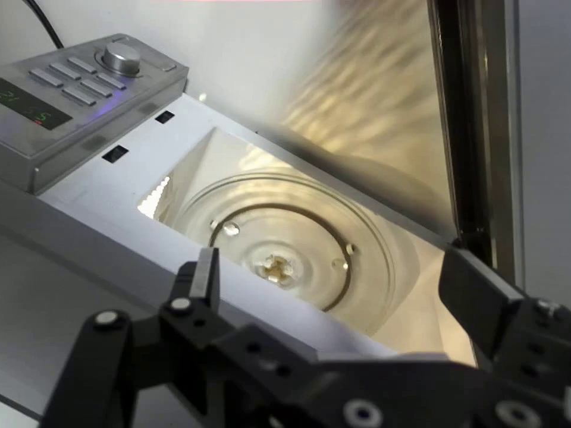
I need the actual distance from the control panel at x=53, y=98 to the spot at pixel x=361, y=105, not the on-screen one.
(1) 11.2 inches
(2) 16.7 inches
1
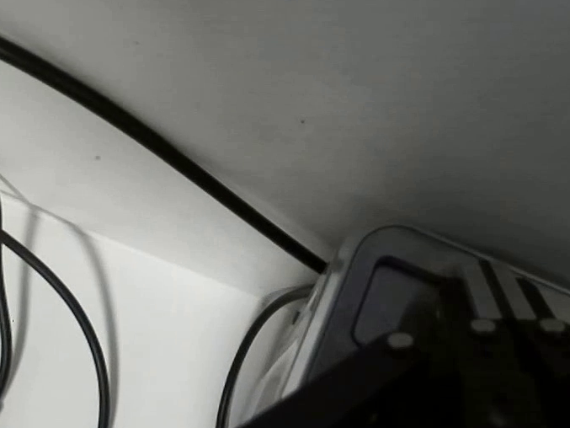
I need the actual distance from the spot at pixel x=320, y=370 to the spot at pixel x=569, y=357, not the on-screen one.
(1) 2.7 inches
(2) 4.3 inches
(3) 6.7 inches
1
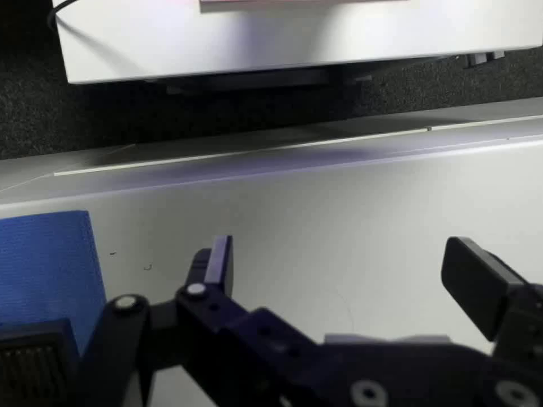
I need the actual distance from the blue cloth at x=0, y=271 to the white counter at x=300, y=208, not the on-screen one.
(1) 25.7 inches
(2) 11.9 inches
2
